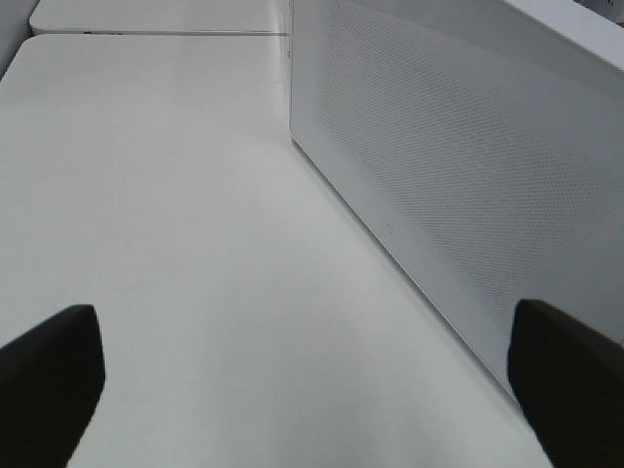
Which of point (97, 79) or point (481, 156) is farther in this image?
point (97, 79)

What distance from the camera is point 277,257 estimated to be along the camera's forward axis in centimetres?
44.4

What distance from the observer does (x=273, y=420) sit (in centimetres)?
35.6

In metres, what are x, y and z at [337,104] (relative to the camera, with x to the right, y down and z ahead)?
(0.022, -0.110, 0.425)

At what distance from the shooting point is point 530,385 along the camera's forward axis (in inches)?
4.52

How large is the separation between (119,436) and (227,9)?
0.591m

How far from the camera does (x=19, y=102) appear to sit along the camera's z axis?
579 millimetres

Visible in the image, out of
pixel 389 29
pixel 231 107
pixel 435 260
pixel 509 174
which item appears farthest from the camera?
pixel 231 107

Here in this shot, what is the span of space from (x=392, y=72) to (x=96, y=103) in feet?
1.264

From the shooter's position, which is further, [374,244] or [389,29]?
[374,244]

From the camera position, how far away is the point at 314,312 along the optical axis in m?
0.410

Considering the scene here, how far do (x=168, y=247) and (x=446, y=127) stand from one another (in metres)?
0.262

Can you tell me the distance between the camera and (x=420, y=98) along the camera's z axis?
1.072ft

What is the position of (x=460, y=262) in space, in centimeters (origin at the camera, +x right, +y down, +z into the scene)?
(10.3, 2.0, 35.7)

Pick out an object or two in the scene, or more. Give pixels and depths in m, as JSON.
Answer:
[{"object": "white table", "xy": [169, 211], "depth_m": 0.476}]

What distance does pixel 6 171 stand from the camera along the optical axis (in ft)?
1.667

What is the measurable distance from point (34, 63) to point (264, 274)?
0.441 metres

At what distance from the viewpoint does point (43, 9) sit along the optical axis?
0.714 m
